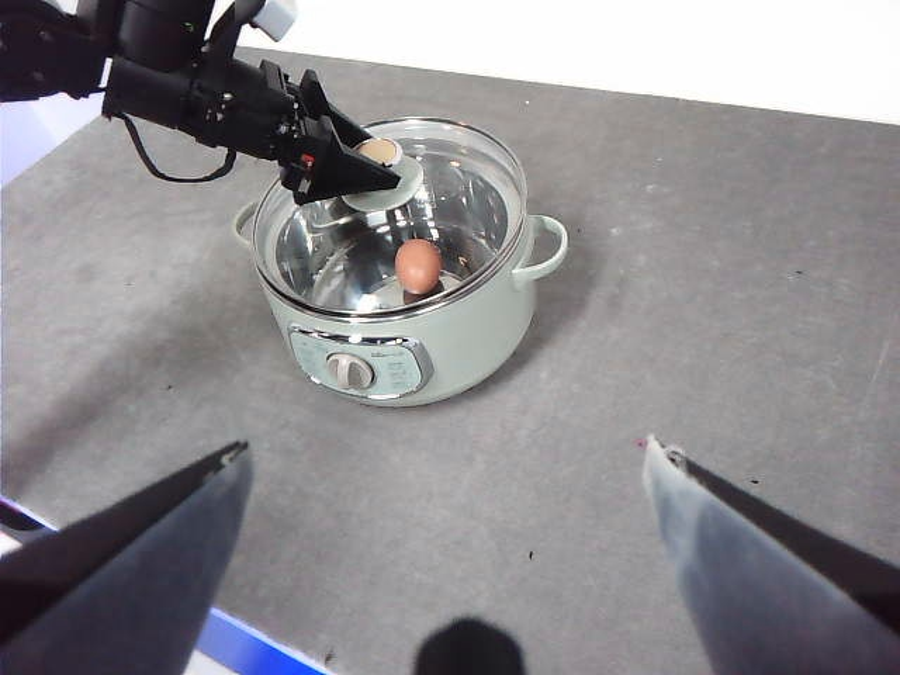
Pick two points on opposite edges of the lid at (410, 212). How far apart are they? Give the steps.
Physical span: about 23.8 cm
Endpoints: (253, 243), (525, 191)
Span in the image = sqrt((525 - 253)^2 + (243 - 191)^2) = 277 px
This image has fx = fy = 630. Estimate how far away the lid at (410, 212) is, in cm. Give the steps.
Distance = focal length * physical span / span in the image = 630 * 23.8 / 277 = 54.1 cm
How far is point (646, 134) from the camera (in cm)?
79.7
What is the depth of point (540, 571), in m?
0.47
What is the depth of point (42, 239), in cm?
80.3
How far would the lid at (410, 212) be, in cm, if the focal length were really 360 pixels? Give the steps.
Distance = focal length * physical span / span in the image = 360 * 23.8 / 277 = 30.9 cm
